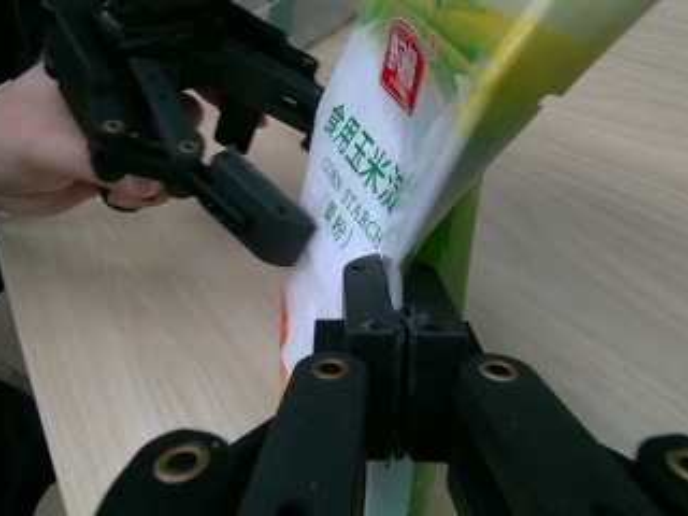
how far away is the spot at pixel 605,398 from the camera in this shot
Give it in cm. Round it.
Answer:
18 cm, roughly.
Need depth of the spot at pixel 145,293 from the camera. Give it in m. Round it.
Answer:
0.28 m from the camera.
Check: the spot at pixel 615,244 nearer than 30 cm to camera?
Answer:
Yes
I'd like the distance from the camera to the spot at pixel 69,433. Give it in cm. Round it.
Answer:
It's 23 cm away.
